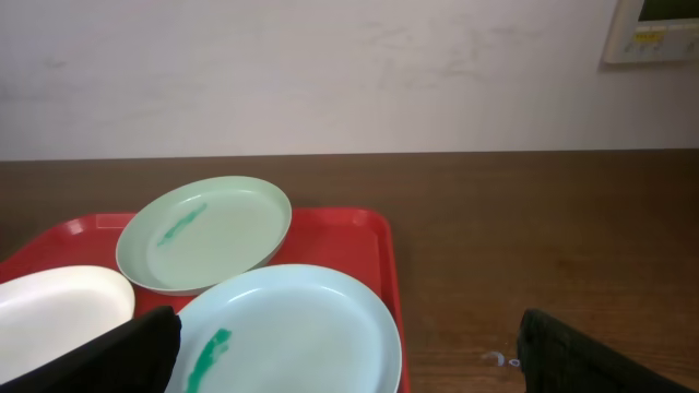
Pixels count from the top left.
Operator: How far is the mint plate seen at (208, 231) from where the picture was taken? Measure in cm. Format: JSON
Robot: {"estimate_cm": 41.7}
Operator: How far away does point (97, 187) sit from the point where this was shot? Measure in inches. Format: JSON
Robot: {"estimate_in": 22.1}
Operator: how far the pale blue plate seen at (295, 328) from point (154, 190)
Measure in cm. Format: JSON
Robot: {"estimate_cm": 37.0}
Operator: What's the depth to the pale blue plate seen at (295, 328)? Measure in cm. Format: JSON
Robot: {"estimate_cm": 29.5}
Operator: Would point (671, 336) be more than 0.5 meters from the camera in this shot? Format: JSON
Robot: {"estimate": false}
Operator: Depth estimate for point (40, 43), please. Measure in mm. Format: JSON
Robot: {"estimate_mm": 565}
